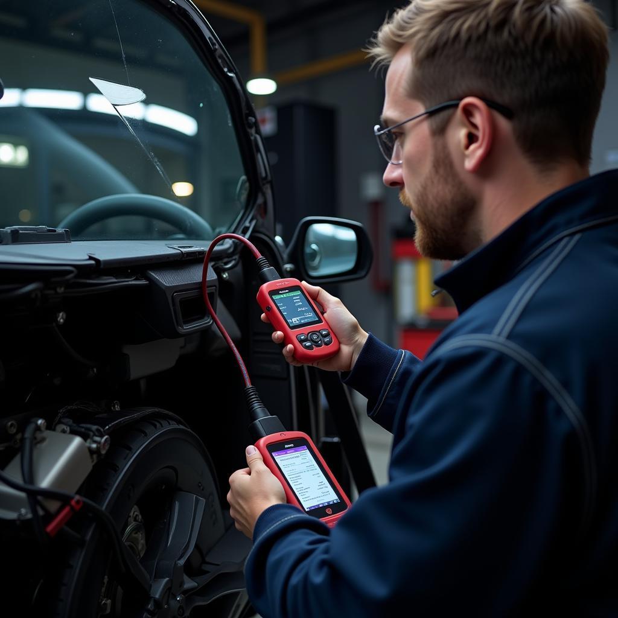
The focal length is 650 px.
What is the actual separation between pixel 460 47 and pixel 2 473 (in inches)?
31.7

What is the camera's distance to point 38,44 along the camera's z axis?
4.09 ft

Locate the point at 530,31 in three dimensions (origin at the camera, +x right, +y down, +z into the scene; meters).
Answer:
(0.28, -0.35, 0.82)

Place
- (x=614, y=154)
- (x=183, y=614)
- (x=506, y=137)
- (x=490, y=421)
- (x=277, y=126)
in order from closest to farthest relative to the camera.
(x=490, y=421) < (x=506, y=137) < (x=183, y=614) < (x=614, y=154) < (x=277, y=126)

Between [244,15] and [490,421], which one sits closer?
[490,421]

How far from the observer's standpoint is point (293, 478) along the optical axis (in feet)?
3.37

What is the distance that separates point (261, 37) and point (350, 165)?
1.61 m

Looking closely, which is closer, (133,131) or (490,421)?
(490,421)

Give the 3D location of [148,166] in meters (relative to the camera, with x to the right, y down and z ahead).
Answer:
(-0.34, -0.31, 1.39)

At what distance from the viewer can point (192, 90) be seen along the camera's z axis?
5.18 ft

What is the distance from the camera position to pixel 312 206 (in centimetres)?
581

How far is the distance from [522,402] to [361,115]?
605 cm

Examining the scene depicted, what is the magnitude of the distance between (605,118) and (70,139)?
4.41 meters

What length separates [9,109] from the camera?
1.17m

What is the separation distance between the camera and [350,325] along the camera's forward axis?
1.31 metres

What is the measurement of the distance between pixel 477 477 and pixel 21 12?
1.16m

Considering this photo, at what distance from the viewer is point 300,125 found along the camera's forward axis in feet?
18.7

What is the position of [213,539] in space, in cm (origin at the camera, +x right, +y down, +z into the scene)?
(-19, 46, 129)

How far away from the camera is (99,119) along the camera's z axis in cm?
135

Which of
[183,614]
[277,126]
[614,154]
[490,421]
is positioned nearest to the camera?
[490,421]

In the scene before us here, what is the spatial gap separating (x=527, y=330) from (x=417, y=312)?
4.70 meters

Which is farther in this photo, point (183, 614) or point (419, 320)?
point (419, 320)

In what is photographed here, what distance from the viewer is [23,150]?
4.45ft
